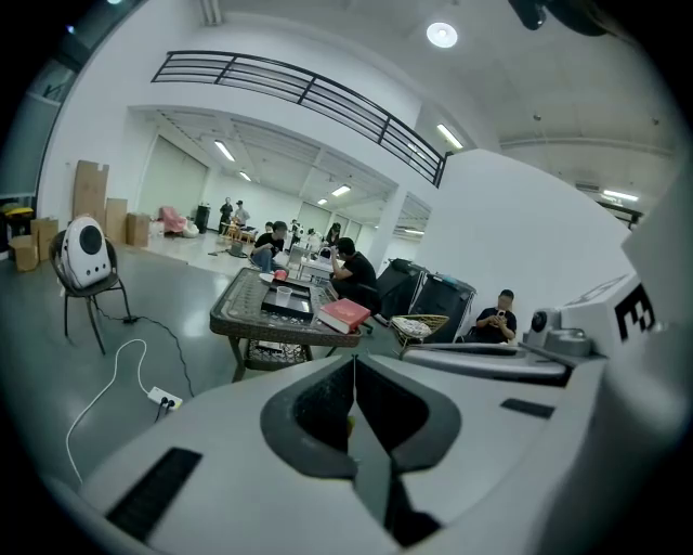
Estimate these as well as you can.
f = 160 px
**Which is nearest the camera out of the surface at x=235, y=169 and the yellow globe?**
I can't find the yellow globe in this picture.

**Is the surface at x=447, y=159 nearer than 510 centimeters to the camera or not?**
yes

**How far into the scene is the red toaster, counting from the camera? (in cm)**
I don't see the red toaster anywhere in the frame.

